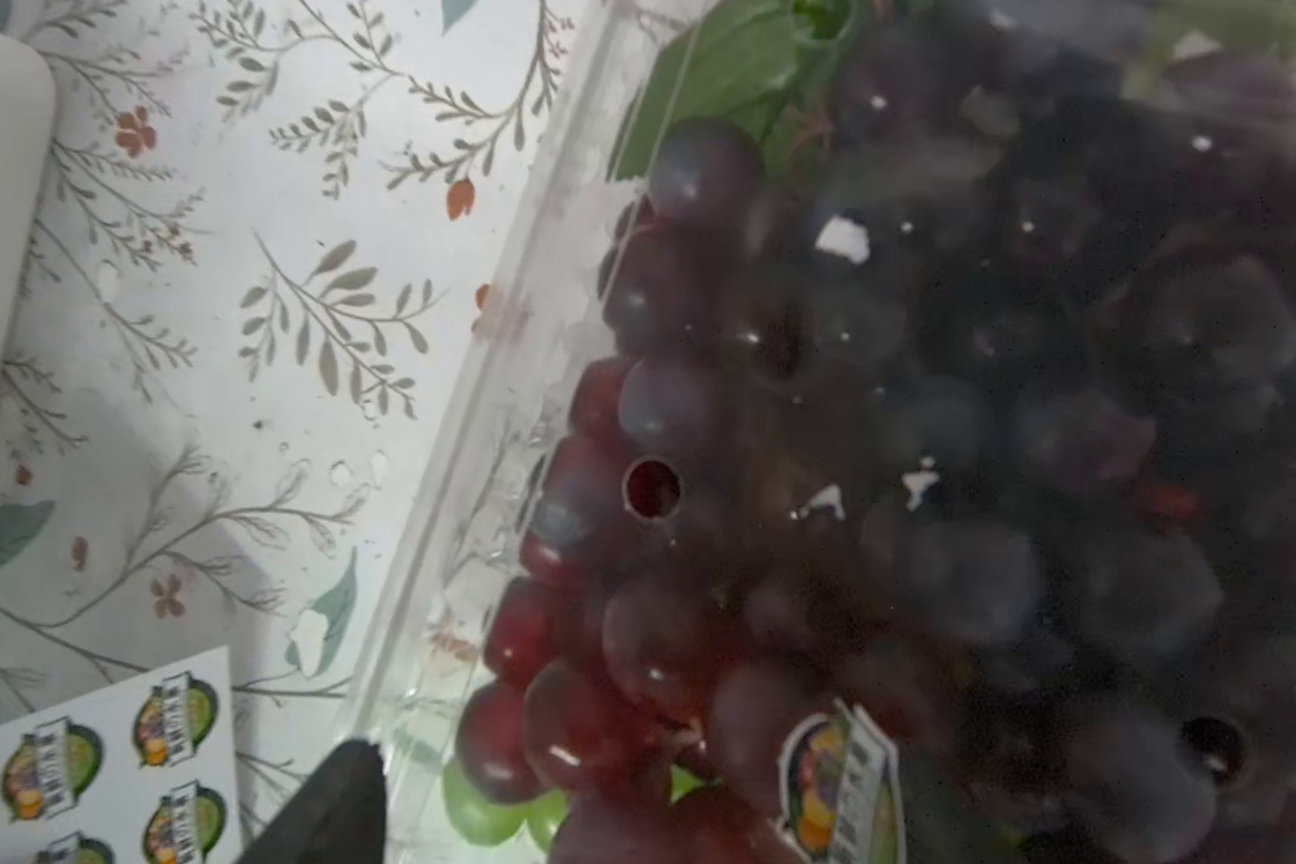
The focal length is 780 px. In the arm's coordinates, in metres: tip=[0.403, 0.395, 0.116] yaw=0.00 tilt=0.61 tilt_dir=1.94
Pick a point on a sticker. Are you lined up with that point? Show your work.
Sticker: pixel (841, 805)
Going straight down, the gripper lands at: (674, 718)
Offset right in the picture: about 0.025 m
Offset up in the picture: about -0.006 m
Picture right, in the arm's axes = (cos(yaw), sin(yaw)) = (cos(0.00), sin(0.00)) = (1.000, 0.000)
Picture up, in the arm's axes = (-sin(yaw), cos(yaw)) = (0.000, 1.000)
Move = offset right * picture right + offset up * picture up = 0.025 * (1.000, 0.000) + (-0.006) * (0.000, 1.000) = (0.025, -0.006) m
Goal = tip + move = (0.403, 0.395) + (0.025, -0.006) = (0.428, 0.389) m
Distance to move = sqrt(0.025^2 + (-0.006)^2) = 0.026 m
Lined up (within 0.02 m)? 0.026 >= 0.02, so no
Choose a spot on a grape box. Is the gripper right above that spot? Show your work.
Grape box: pixel (1090, 393)
Going straight down, the gripper lands at: (674, 718)
Offset right in the picture: about 0.057 m
Offset up in the picture: about 0.046 m
Picture right, in the arm's axes = (cos(yaw), sin(yaw)) = (cos(0.00), sin(0.00)) = (1.000, 0.000)
Picture up, in the arm's axes = (-sin(yaw), cos(yaw)) = (0.000, 1.000)
Move = offset right * picture right + offset up * picture up = 0.057 * (1.000, 0.000) + 0.046 * (0.000, 1.000) = (0.057, 0.046) m
Goal = tip + move = (0.403, 0.395) + (0.057, 0.046) = (0.460, 0.441) m
Distance to move = sqrt(0.057^2 + 0.046^2) = 0.073 m
Lined up (within 0.02 m)? 0.073 >= 0.02, so no
